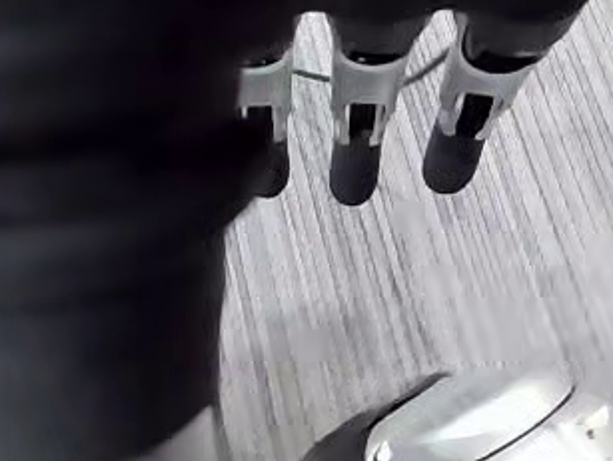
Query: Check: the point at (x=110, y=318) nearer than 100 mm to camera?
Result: Yes.
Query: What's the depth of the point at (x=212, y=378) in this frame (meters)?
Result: Around 0.081 m.
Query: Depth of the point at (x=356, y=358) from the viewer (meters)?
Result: Around 0.587 m.
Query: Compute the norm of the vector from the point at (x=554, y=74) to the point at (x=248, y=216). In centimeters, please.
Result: Around 34.0 cm.
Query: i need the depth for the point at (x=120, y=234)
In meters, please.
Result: Around 0.059 m.
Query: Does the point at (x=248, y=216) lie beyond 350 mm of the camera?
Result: Yes.
